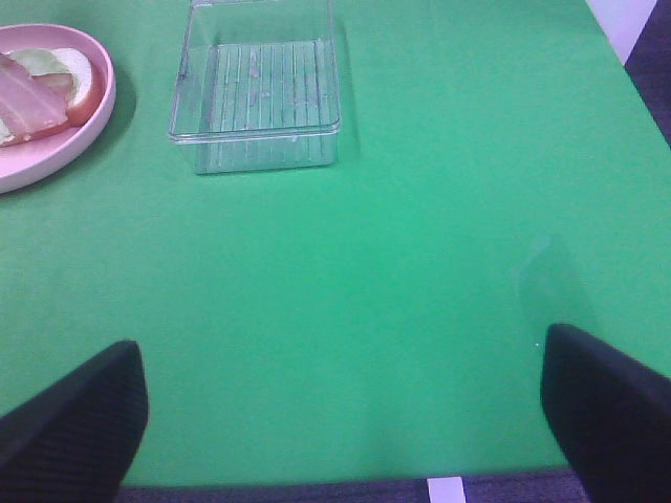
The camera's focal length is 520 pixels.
Robot, how far are your fingertips from the plate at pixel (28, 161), in cm? Digits only.
Answer: 41.6
